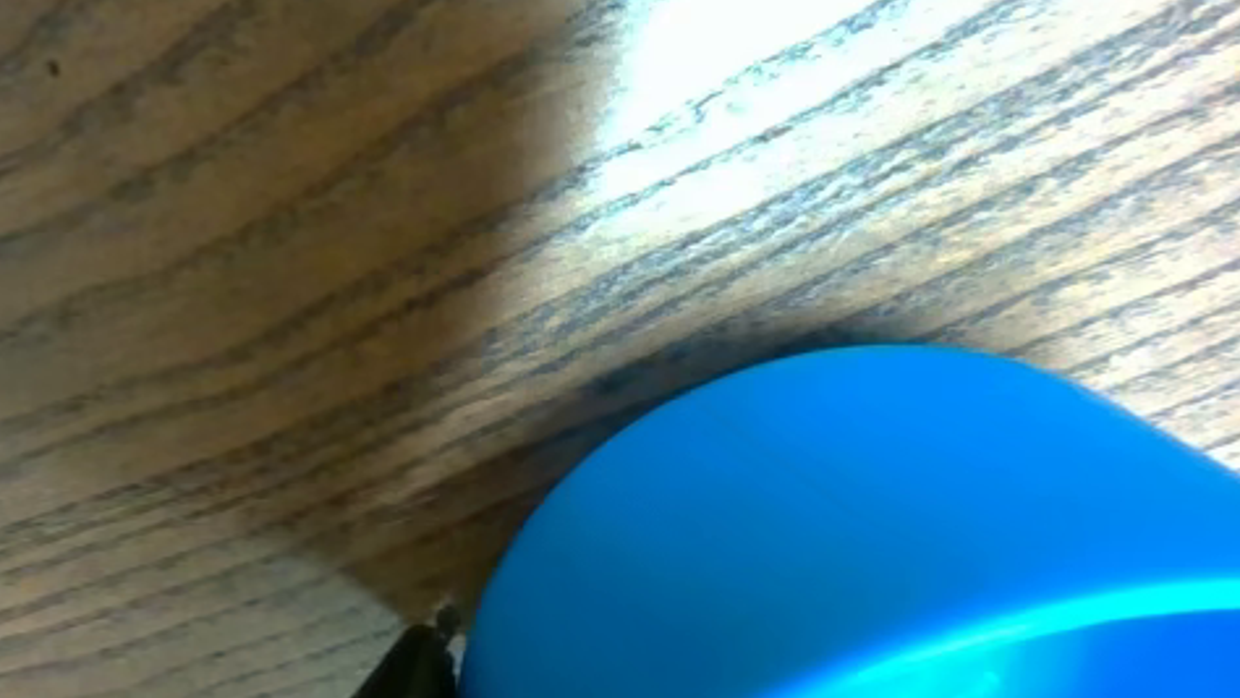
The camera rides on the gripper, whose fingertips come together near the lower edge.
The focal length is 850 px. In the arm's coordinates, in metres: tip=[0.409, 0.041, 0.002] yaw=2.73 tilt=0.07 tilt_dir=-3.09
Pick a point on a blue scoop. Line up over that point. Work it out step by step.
Blue scoop: at (893, 599)
Where the gripper would land: (513, 610)
Gap right in the picture ≈ 0.024 m
Gap up in the picture ≈ 0.032 m
Picture right, in the arm's axes = (cos(yaw), sin(yaw)) = (cos(2.73), sin(2.73)) = (-0.916, 0.400)
Picture up, in the arm's axes = (-sin(yaw), cos(yaw)) = (-0.400, -0.916)
Move = gap right × picture right + gap up × picture up = 0.024 × (-0.916, 0.400) + 0.032 × (-0.400, -0.916) = (-0.035, -0.020) m
Target = tip + move = (0.409, 0.041) + (-0.035, -0.020) = (0.374, 0.021) m
Length of the move = √((-0.035)² + (-0.020)²) = 0.040 m
Lined up to begin with (within 0.02 m)? 0.040 ≥ 0.02, so no
